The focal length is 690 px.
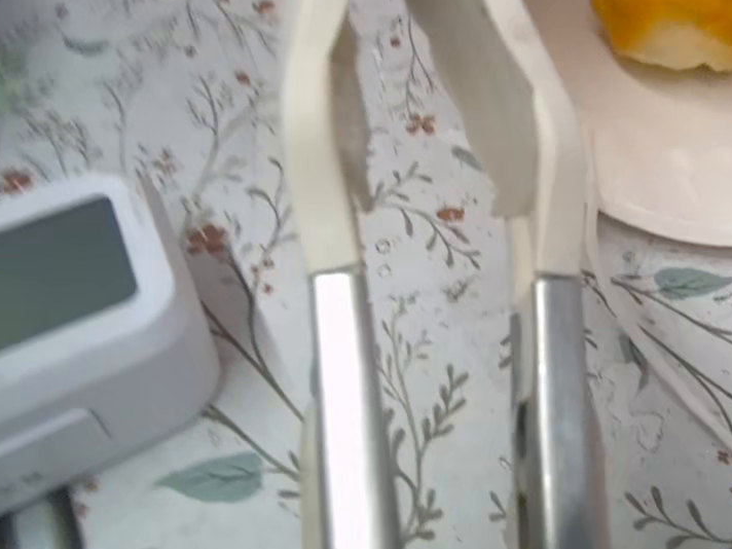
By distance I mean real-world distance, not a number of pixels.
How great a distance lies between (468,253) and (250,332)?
3.34 inches

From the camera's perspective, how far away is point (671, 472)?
207 millimetres

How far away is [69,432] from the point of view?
0.212 m

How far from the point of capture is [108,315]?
8.20 inches

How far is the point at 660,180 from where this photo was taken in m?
0.269

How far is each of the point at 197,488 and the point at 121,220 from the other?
0.266ft

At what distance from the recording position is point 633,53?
279 mm

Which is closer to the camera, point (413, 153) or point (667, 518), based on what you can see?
point (667, 518)

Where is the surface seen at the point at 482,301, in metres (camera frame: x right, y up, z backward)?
(0.045, -0.009, -0.253)

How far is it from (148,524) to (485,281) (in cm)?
13.2

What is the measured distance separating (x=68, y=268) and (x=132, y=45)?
189mm

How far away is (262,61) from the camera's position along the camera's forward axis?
353 millimetres

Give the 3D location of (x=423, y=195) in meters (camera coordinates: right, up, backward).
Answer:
(0.026, 0.032, -0.287)

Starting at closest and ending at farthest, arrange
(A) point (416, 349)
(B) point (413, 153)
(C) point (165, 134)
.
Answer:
1. (A) point (416, 349)
2. (B) point (413, 153)
3. (C) point (165, 134)

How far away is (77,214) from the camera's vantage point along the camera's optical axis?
0.233 meters

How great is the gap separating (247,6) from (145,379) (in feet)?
0.778

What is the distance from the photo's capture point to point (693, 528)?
197 mm

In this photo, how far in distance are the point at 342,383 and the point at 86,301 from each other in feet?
0.514

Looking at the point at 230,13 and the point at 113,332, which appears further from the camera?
the point at 230,13

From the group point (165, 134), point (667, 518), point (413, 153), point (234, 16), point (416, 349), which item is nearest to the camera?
point (667, 518)

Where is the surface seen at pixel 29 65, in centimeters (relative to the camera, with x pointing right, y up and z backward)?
(-16.4, 10.0, -36.9)

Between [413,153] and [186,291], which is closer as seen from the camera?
[186,291]

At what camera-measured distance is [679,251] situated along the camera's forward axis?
0.834ft
